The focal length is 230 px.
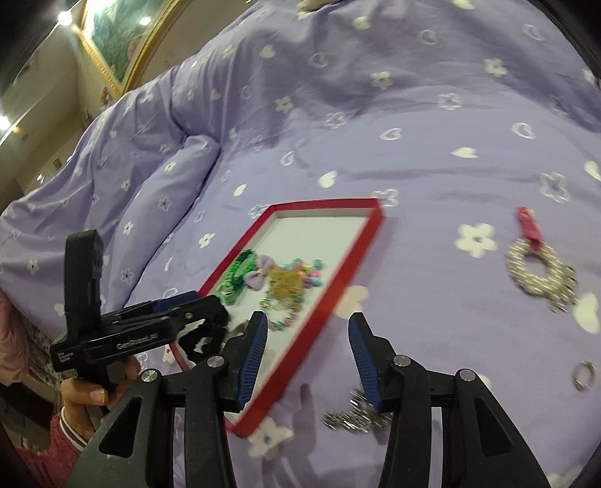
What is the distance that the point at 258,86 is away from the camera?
459mm

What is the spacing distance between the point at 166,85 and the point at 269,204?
0.815 meters

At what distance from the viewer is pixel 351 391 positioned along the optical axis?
0.514ft

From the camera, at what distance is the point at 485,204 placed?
0.194 m

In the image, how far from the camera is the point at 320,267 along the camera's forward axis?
0.269 meters

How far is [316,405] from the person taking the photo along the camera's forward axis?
15.9cm

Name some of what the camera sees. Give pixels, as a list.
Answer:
- silver chain [353,417]

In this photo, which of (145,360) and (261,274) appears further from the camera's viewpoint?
(145,360)

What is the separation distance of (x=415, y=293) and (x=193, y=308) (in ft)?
0.646

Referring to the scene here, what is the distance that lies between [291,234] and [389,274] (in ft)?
0.582

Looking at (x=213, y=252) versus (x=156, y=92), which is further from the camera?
(x=156, y=92)

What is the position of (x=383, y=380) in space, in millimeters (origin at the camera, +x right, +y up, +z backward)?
(28, -43, -70)

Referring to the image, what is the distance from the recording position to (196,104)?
1.949 feet

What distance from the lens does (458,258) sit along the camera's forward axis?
18.4cm

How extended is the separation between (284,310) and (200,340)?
0.385ft

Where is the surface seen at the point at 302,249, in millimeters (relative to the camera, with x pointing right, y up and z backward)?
(-3, 11, -311)

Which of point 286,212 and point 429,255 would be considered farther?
point 286,212

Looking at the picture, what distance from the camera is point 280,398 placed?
0.578 ft
